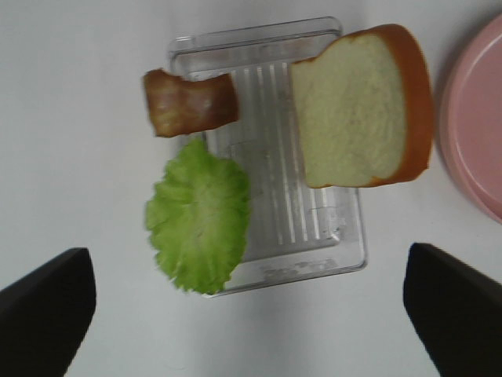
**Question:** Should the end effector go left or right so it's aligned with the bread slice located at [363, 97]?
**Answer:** right

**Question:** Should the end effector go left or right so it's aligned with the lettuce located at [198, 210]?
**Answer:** left

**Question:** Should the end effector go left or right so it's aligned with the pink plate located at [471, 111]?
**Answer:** right

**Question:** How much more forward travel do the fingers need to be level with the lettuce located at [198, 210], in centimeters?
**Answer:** 16.4 centimeters

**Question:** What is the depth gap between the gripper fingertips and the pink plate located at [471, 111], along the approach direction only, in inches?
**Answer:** 9.3 inches

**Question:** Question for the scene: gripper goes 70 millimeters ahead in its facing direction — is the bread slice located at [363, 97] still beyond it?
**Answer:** yes

